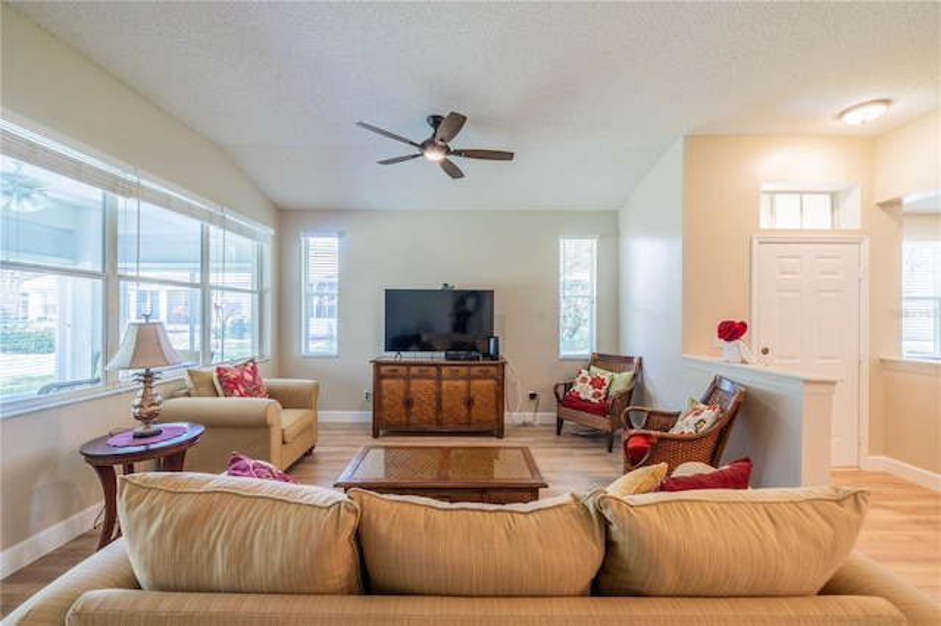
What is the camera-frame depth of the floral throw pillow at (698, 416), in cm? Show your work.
Opposite edges: (669, 431), (720, 409)
Actual size across the view ≈ 36.8 cm
Size in the image = sqrt((720 - 669)^2 + (431 - 409)^2) = 56 px
Focal length ≈ 390 px
Depth = focal length * actual size / size in the image = 390 * 36.8 / 56 = 256.3 cm
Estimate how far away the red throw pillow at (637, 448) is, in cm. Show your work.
Opposite edges: (636, 433), (636, 465)
Actual size across the view ≈ 20.8 cm
Size in the image = 465 - 433 = 32 px
Depth = focal length * actual size / size in the image = 390 * 20.8 / 32 = 253.5 cm
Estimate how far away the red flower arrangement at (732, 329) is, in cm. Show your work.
Opposite edges: (716, 330), (747, 330)
Actual size across the view ≈ 22.7 cm
Size in the image = 747 - 716 = 31 px
Depth = focal length * actual size / size in the image = 390 * 22.7 / 31 = 285.6 cm
